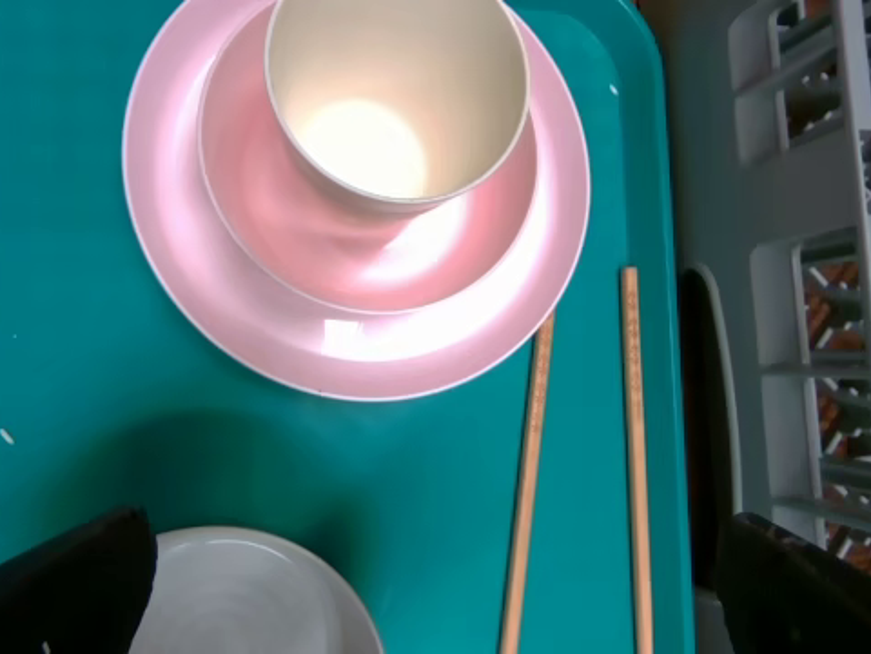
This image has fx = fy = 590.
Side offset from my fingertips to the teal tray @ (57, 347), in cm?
14 to the left
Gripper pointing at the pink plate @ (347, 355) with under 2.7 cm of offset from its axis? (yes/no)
no
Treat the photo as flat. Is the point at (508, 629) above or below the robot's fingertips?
below
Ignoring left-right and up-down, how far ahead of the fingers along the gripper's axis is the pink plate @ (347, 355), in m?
0.13
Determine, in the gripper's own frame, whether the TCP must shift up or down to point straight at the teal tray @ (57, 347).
down
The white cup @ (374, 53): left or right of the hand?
left
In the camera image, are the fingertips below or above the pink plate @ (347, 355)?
below
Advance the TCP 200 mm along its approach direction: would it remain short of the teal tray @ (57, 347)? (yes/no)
no
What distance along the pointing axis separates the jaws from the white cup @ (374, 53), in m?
0.12
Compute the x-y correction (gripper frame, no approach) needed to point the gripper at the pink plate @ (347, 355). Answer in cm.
4 to the left / 4 down
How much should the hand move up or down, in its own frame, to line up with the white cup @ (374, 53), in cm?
7 up
